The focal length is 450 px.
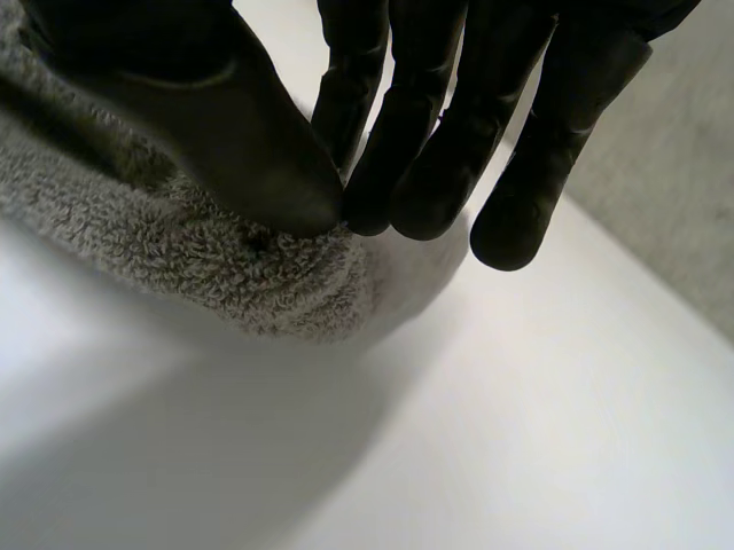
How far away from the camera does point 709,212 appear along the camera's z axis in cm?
55.8

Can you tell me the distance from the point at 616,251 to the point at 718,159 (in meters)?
0.156

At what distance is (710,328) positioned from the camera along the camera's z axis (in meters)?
0.573

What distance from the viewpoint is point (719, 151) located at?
536 mm

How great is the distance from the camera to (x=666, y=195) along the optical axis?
0.577m

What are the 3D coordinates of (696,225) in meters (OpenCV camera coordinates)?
(0.424, -0.059, 0.569)

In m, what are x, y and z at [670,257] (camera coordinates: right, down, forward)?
(0.408, -0.019, 0.594)

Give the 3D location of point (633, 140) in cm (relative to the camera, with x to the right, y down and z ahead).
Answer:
(35.1, -17.0, 58.1)

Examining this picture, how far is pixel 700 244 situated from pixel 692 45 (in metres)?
0.240

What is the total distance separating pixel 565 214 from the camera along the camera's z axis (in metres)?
0.572

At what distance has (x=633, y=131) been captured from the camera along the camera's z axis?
0.578 meters

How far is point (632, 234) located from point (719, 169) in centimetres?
12.0

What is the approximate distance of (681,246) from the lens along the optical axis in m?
0.584

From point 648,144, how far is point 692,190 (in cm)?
7.8

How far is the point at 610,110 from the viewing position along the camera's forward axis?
0.586m

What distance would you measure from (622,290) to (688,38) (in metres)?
0.306

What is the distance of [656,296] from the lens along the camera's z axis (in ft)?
1.803
